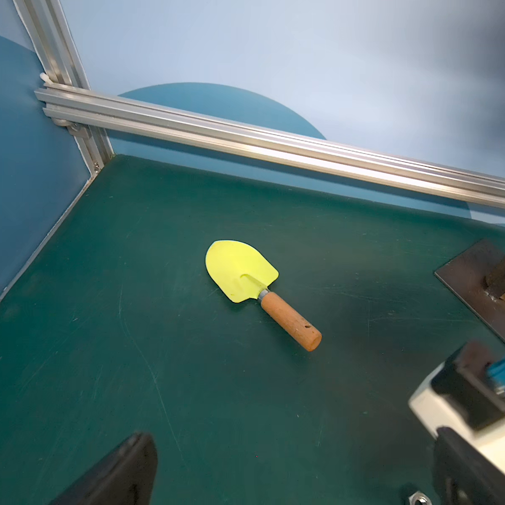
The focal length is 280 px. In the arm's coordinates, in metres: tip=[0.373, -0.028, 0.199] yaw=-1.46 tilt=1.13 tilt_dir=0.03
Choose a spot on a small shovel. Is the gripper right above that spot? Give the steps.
Small shovel: pixel (243, 274)
Going straight down, the gripper lands at: (258, 476)
Gap right in the picture ≈ -0.033 m
Gap up in the picture ≈ 0.194 m
Picture right, in the arm's axes = (cos(yaw), sin(yaw)) = (cos(-1.46), sin(-1.46)) = (0.111, -0.994)
Picture up, in the arm's axes = (-sin(yaw), cos(yaw)) = (0.994, 0.111)
Move = gap right × picture right + gap up × picture up = -0.033 × (0.111, -0.994) + 0.194 × (0.994, 0.111) = (0.189, 0.054) m
New position = tip + move = (0.373, -0.028) + (0.189, 0.054) = (0.562, 0.026) m
Distance to move = √(0.189² + 0.054²) = 0.197 m
Lined up (within 0.02 m)? 0.197 ≥ 0.02, so no
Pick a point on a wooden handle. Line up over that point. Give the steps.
Wooden handle: pixel (283, 312)
Going straight down, the gripper lands at: (258, 476)
Gap right in the picture ≈ 0.015 m
Gap up in the picture ≈ 0.136 m
Picture right, in the arm's axes = (cos(yaw), sin(yaw)) = (cos(-1.46), sin(-1.46)) = (0.111, -0.994)
Picture up, in the arm's axes = (-sin(yaw), cos(yaw)) = (0.994, 0.111)
Move = gap right × picture right + gap up × picture up = 0.015 × (0.111, -0.994) + 0.136 × (0.994, 0.111) = (0.137, 0.000) m
New position = tip + move = (0.373, -0.028) + (0.137, 0.000) = (0.510, -0.028) m
Distance to move = √(0.137² + 0.000²) = 0.137 m
Lined up before the move (within 0.02 m)? 0.137 ≥ 0.02, so no
